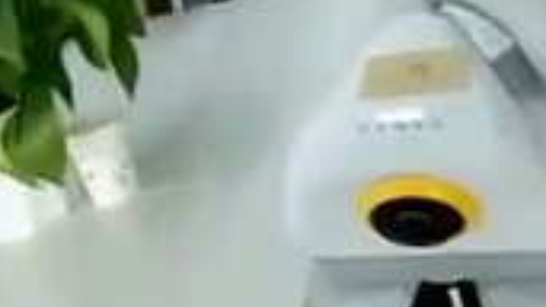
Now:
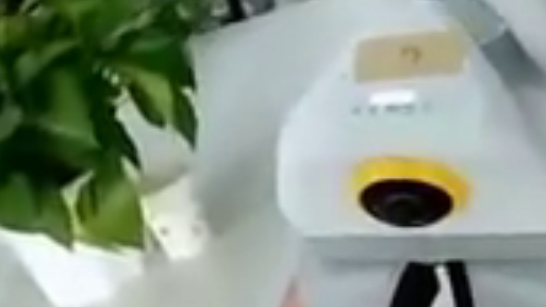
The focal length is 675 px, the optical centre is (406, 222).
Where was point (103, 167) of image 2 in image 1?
[32, 97]
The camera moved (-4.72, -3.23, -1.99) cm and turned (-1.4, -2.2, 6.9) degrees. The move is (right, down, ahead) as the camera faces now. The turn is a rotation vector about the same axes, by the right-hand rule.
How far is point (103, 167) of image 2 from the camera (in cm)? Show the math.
Match in image 1: (32, 97)
Lens distortion: too large to triangulate
Estimated depth ≈ 52.8 cm
